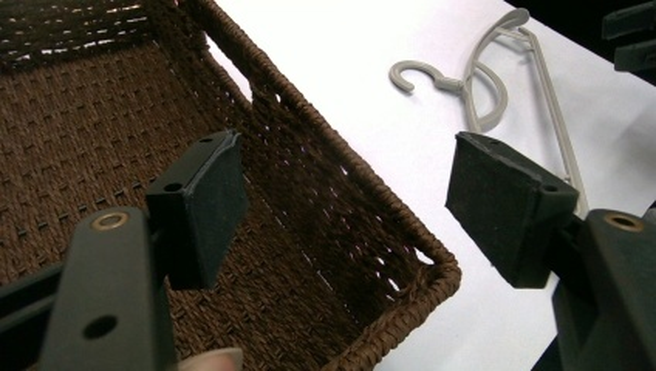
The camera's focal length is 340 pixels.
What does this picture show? A black two-jawed gripper is held over the rim of a dark brown woven basket, with a pale hanger lying nearby on a white surface.
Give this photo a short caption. Gripper over a woven basket's edge
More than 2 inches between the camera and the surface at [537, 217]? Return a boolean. True
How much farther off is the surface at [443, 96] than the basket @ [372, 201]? In this image, the surface at [443, 96] is behind the basket @ [372, 201] by roughly 9.3 inches.
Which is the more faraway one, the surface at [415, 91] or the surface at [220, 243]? For the surface at [415, 91] versus the surface at [220, 243], the deeper object is the surface at [415, 91].
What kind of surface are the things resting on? A plain white surface
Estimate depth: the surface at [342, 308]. In this image, the depth of the surface at [342, 308] is roughly 8.8 inches.
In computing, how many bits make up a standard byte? Eight
